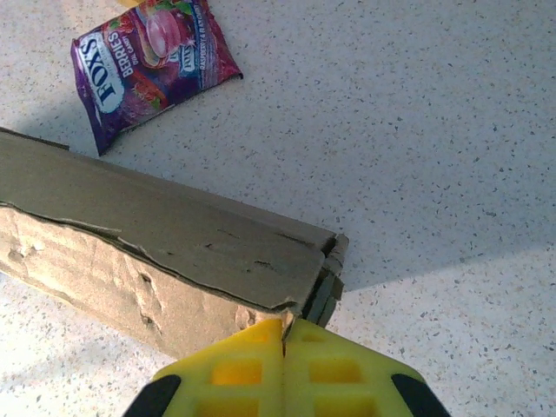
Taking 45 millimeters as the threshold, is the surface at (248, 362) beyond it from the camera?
Yes

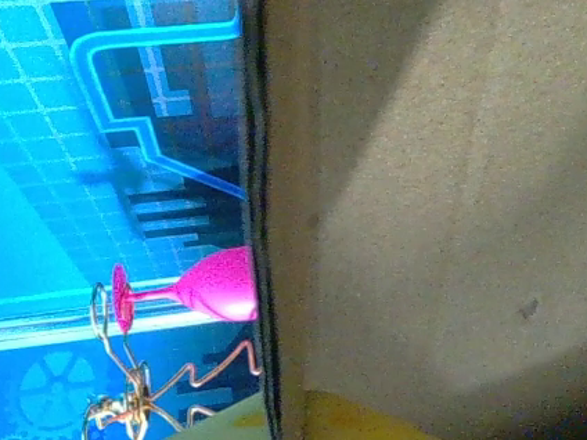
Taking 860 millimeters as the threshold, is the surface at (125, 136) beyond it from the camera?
No

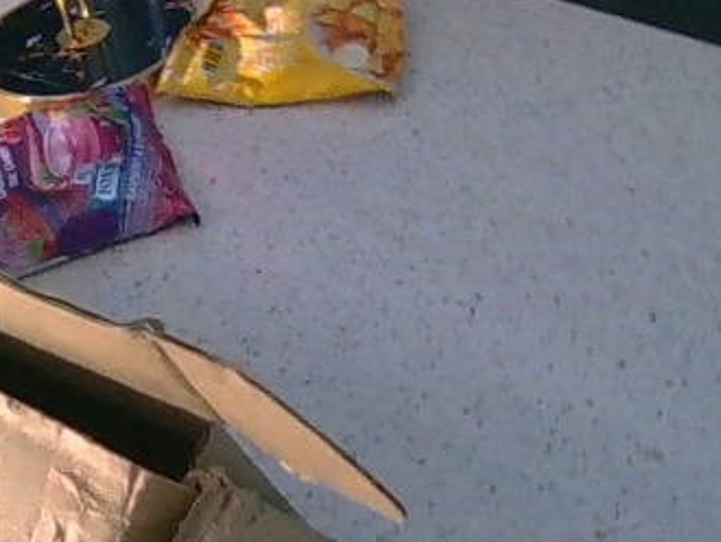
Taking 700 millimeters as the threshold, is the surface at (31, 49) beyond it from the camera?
No

